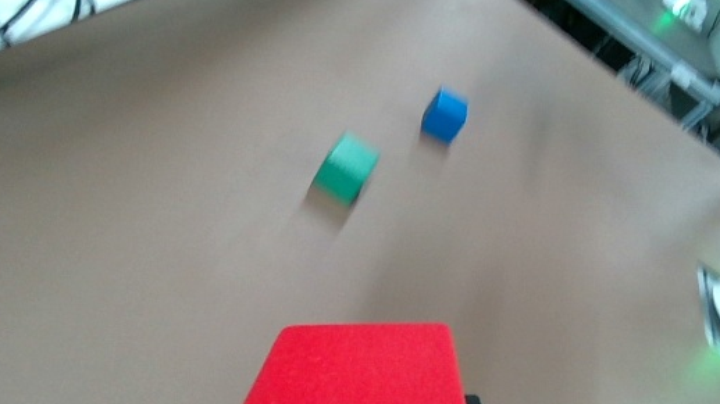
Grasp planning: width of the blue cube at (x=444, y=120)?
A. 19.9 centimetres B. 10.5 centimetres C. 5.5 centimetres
C. 5.5 centimetres
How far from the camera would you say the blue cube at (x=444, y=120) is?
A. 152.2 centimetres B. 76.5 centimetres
B. 76.5 centimetres
